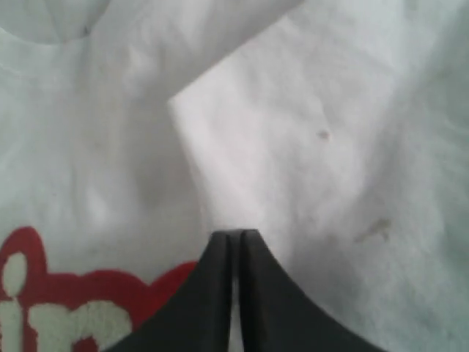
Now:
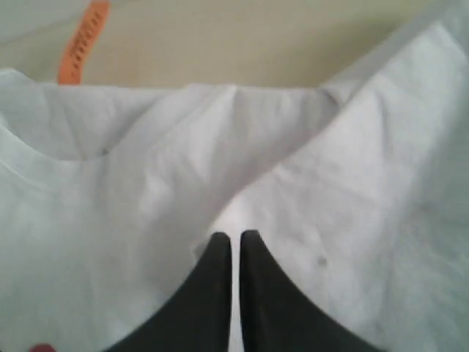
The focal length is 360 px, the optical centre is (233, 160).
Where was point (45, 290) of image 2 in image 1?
[26, 177]
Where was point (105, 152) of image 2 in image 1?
[87, 31]
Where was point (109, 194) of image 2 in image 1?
[91, 76]
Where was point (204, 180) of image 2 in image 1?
[195, 50]
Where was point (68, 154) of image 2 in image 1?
[46, 36]
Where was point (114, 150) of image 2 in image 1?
[95, 27]
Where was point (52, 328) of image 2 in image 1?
[35, 214]
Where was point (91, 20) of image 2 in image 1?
out of view
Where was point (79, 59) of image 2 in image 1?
out of view
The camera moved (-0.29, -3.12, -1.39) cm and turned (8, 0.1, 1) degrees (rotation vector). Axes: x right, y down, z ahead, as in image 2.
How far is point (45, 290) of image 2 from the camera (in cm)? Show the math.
Match in image 1: (26, 177)
Lens distortion: small
With the camera's turn undone = (26, 177) rotated by (-8, -0.1, -1) degrees = (22, 232)
Shift in y = 232 - 290 = -58 px
Pixels from centre = 232 - 160 = 72 px
Depth = (focal length * move down - pixels from centre * move ahead) / shift = (360 * (-3.12) - 72 * (-1.39)) / (-58) = (-1123.2 - (-100.08)) / (-58) = -1023.12 / (-58) = 17.6 cm
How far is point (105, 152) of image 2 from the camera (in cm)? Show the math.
Match in image 1: (87, 31)
Lens distortion: small
With the camera's turn undone = (87, 31) rotated by (-8, -0.1, -1) degrees = (90, 88)
Shift in y = 88 - 152 = -64 px
Pixels from centre = 88 - 160 = -72 px
Depth = (focal length * move down - pixels from centre * move ahead) / shift = (360 * (-3.12) - (-72) * (-1.39)) / (-64) = (-1123.2 - 100.08) / (-64) = -1223.28 / (-64) = 19.1 cm
